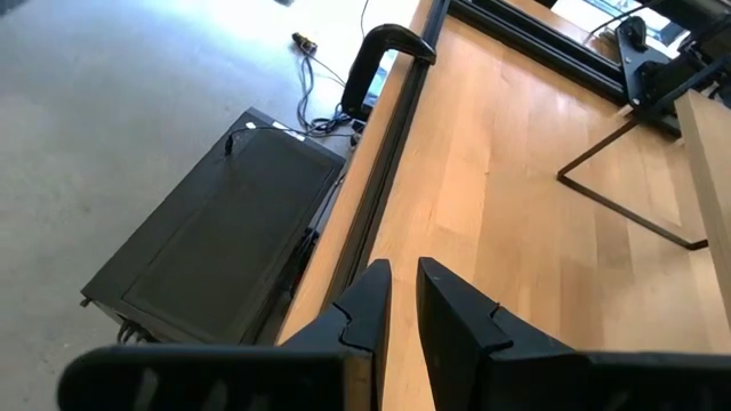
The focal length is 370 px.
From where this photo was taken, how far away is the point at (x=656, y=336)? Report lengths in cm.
36.7 centimetres
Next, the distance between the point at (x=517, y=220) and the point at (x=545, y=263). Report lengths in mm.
49 millimetres
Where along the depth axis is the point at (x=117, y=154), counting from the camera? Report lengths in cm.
111.2 centimetres
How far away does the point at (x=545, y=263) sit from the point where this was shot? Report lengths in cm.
36.4 centimetres
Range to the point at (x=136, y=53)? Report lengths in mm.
1317 millimetres
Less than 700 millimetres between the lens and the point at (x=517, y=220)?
yes
